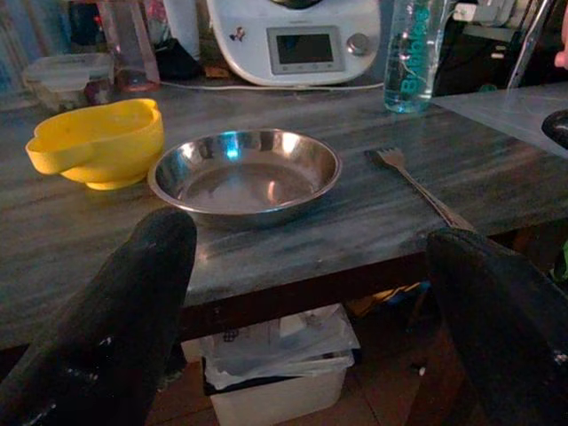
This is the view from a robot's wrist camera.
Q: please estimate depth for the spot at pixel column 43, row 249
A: Roughly 257 mm
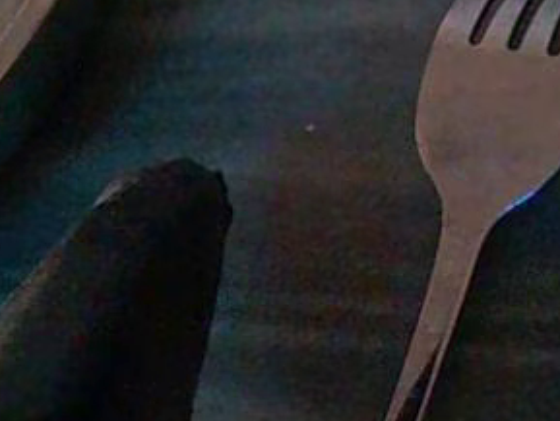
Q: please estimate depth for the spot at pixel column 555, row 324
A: Roughly 93 mm
